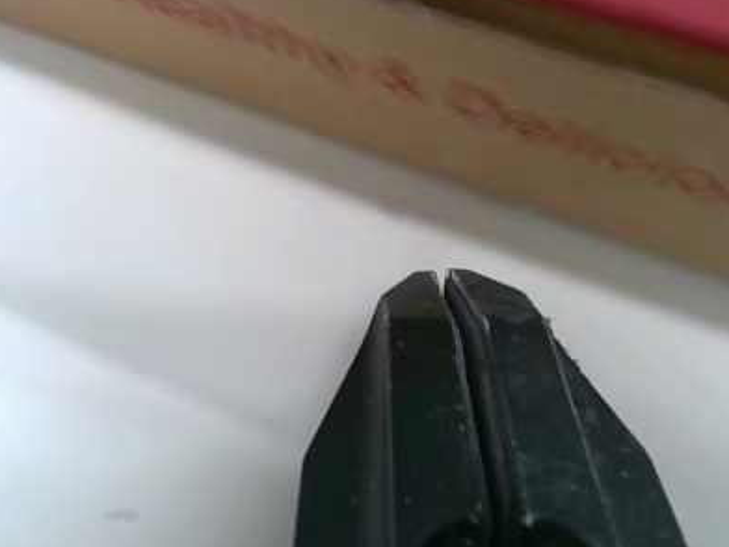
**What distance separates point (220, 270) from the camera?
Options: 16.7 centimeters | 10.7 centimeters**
10.7 centimeters

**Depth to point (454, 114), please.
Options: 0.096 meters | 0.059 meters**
0.096 meters

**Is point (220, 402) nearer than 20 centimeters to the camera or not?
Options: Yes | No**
Yes

